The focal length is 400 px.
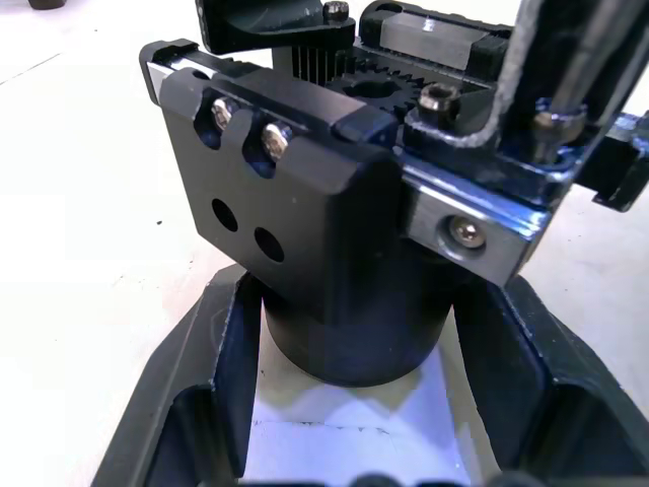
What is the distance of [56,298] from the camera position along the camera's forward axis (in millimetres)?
111

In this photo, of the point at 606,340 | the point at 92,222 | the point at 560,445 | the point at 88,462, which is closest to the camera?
the point at 560,445

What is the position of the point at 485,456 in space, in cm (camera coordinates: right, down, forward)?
(3.4, 4.5, 8.4)

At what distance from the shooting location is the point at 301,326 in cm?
7.7

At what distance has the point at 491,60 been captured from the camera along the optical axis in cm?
6.7

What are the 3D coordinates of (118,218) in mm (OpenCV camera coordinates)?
(-70, -8, 135)

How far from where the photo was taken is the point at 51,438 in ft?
0.28

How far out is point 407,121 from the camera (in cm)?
5.5

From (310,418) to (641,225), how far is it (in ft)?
0.42

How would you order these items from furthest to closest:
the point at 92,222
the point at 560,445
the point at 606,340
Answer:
the point at 92,222 > the point at 606,340 > the point at 560,445

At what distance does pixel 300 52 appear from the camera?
77 millimetres

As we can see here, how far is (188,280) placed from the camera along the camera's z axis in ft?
0.38

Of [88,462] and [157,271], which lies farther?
[157,271]

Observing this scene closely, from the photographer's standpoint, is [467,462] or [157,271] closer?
[467,462]

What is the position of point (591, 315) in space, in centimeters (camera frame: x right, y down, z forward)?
(7.4, 2.0, 10.9)

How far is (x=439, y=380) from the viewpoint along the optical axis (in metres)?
0.10

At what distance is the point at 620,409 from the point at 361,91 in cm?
6.1

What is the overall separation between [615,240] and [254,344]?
12.3cm

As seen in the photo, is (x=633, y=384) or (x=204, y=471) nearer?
(x=204, y=471)

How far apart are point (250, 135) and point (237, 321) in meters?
0.03

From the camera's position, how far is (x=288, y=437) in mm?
87

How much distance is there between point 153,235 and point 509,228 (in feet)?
0.37
